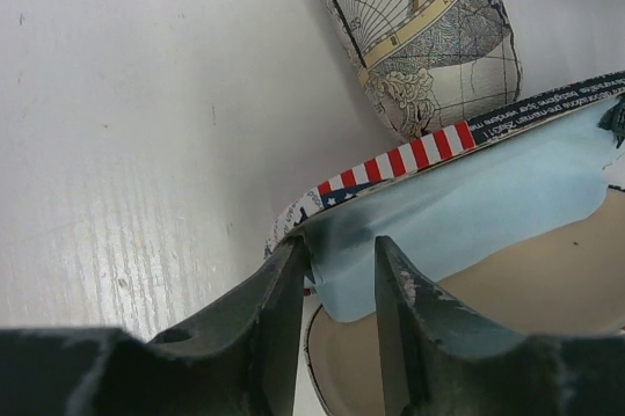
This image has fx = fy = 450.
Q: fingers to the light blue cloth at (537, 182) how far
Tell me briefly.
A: 83 millimeters, roughly.
